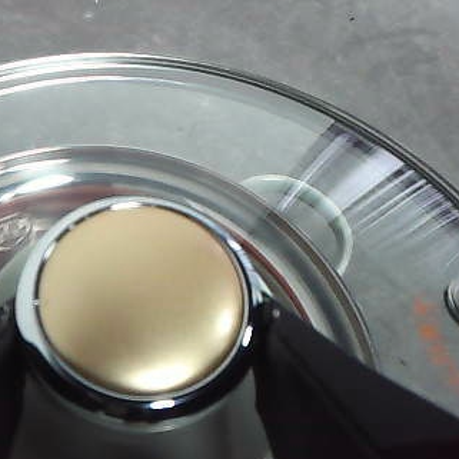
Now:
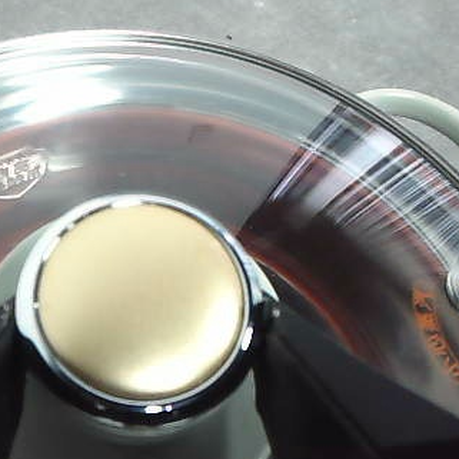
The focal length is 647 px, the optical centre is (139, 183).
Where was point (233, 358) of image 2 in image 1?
moved
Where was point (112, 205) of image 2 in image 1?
moved
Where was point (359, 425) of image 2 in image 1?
on the gripper
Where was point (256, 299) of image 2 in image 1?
on the gripper
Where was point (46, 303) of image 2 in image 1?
moved
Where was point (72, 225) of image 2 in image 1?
moved
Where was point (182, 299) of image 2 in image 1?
moved
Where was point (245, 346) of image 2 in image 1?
moved
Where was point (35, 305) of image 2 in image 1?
moved
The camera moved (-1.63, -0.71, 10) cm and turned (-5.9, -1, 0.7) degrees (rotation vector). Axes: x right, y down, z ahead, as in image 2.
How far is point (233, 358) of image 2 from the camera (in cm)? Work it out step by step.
In image 1: it moved, so can't triangulate
Estimated depth ≈ 10.6 cm
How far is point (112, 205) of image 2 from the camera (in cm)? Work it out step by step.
In image 1: it moved, so can't triangulate
Estimated depth ≈ 12.1 cm
